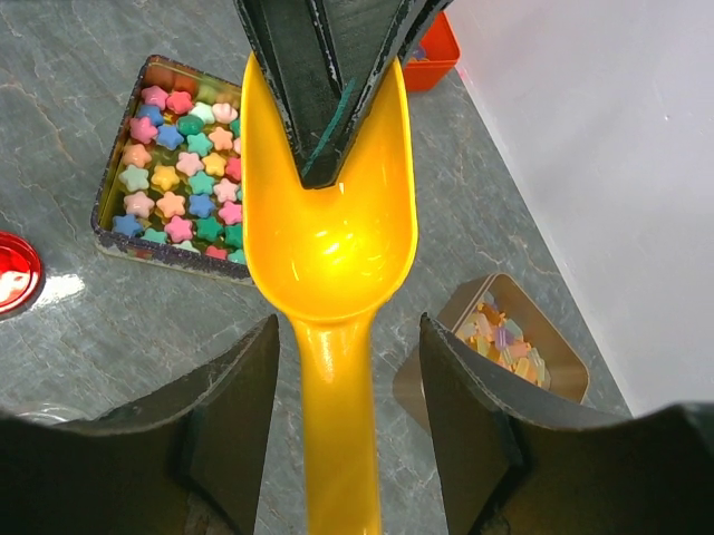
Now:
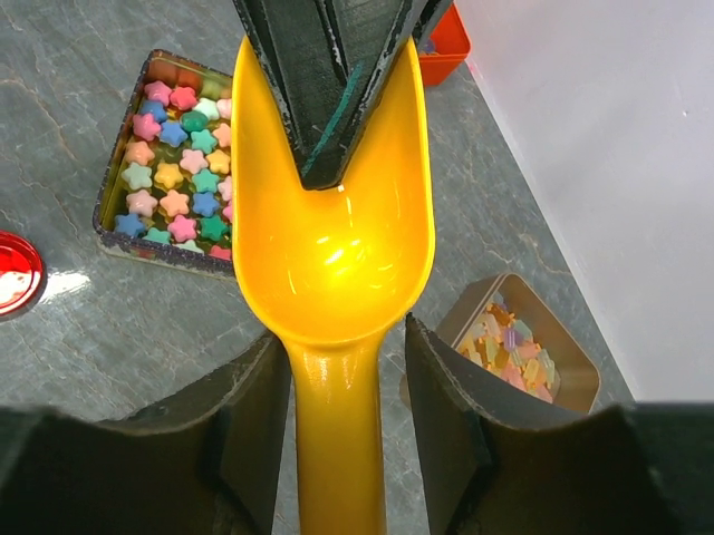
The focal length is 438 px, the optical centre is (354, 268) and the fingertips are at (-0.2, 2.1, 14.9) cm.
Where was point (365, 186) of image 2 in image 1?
[357, 186]
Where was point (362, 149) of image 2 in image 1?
[354, 154]
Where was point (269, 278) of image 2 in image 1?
[275, 266]
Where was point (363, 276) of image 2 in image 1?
[355, 265]
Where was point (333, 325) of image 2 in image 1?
[331, 305]
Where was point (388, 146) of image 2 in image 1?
[378, 151]
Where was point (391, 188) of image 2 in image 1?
[380, 188]
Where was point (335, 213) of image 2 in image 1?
[331, 210]
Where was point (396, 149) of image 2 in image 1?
[384, 154]
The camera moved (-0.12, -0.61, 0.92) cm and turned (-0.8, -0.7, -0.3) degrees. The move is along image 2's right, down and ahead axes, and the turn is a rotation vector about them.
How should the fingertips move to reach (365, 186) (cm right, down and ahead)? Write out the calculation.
In image 1: (357, 186)
Lens distortion: small, but there's too little parallax to triangulate reliably
Depth ≈ 15.0 cm
Right of the camera = (x − centre x) × depth / focal length = (365 − 354) × 15.0 / 438 = 0.4 cm
Down from the camera = (y − centre y) × depth / focal length = (186 − 268) × 15.0 / 438 = -2.8 cm
Offset = (right, down, depth) − fingertips = (0.4, -2.8, 15.0) − (-0.2, 2.1, 14.9) = (0.6, -4.9, 0.1) cm
Would closing now pinch that exact spot? no
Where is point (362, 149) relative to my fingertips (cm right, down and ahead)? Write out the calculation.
In image 1: (354, 154)
Lens distortion: small
Without the rotation = (354, 154) rotated by (0.8, 0.7, 0.3) degrees = (360, 147)
Disparity in x = 360 − 362 = -2 px, too small to triangulate
Depth ≈ 15.0 cm
Right of the camera = (x − centre x) × depth / focal length = (362 − 354) × 15.0 / 438 = 0.3 cm
Down from the camera = (y − centre y) × depth / focal length = (149 − 268) × 15.0 / 438 = -4.1 cm
Offset = (right, down, depth) − fingertips = (0.3, -4.1, 15.0) − (-0.2, 2.1, 14.9) = (0.5, -6.2, 0.1) cm
Would closing now pinch that exact spot? no
